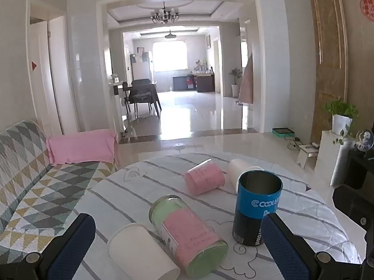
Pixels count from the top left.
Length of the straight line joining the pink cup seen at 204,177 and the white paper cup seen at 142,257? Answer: 22.5 cm
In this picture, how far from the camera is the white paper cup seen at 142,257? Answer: 22.4 cm
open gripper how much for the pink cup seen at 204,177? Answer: 8.2 cm
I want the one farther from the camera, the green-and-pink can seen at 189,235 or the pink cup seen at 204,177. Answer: the pink cup
